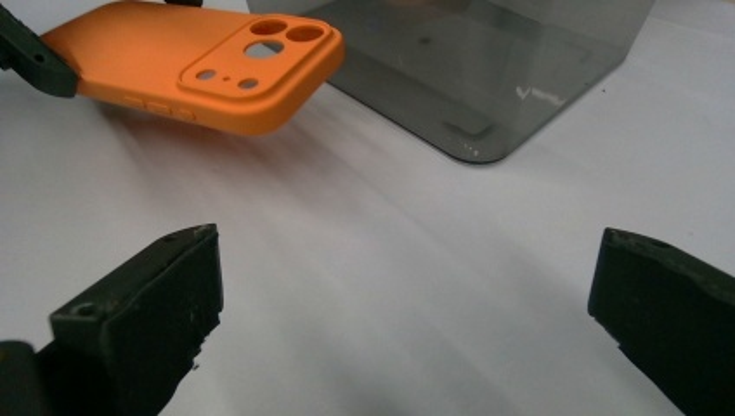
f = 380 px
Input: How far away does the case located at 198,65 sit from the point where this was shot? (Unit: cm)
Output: Its depth is about 15.4 cm.
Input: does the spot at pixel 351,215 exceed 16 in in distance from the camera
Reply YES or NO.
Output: NO
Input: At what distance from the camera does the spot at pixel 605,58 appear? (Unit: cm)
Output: I'd estimate 21.3 cm.
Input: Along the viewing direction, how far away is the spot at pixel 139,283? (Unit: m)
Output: Depth: 0.055 m.
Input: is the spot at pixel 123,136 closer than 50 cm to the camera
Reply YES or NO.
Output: YES
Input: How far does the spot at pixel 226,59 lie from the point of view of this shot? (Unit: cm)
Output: Looks like 15.5 cm.
